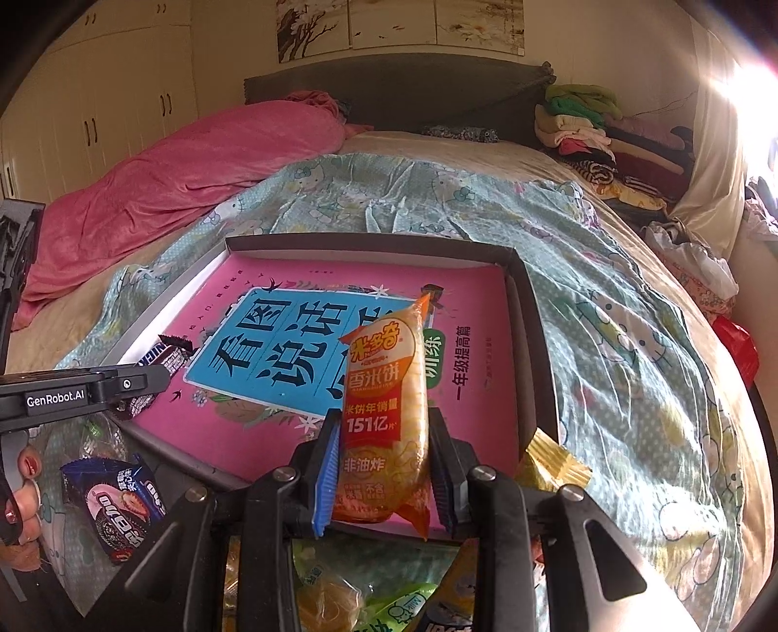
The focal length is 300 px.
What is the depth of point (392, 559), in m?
0.110
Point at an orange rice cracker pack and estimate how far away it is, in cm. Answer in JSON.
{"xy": [384, 430], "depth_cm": 9.8}
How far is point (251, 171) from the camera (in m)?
0.607
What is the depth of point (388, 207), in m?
0.400
